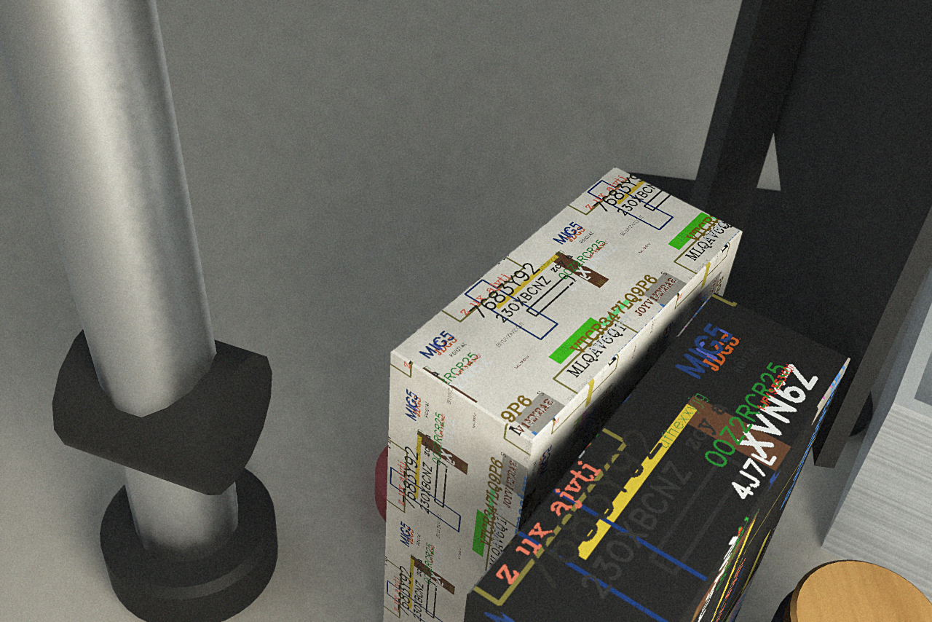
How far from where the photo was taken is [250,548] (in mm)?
554

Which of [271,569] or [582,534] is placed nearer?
[582,534]

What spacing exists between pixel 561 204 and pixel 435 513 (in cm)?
39.4

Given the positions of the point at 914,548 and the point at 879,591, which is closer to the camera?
the point at 879,591

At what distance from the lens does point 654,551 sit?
363 millimetres

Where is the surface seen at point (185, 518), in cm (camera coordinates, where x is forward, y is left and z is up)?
(52.3, 12.7, -9.4)

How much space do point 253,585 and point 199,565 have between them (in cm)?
3.0

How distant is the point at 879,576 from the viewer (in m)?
0.460

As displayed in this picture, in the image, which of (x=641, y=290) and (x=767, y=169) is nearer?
(x=641, y=290)

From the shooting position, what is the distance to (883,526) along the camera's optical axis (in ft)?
1.916

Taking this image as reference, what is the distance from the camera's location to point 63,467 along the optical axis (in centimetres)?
62.3

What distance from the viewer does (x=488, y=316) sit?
1.403ft

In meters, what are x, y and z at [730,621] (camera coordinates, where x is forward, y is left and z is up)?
(0.537, -0.123, -0.145)

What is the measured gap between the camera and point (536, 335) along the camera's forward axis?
42.2 cm

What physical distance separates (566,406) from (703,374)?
0.182 ft

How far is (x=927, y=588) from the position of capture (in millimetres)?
595

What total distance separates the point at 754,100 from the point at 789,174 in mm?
55

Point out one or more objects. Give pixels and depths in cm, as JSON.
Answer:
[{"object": "box", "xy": [531, 379], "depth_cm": 40.7}]
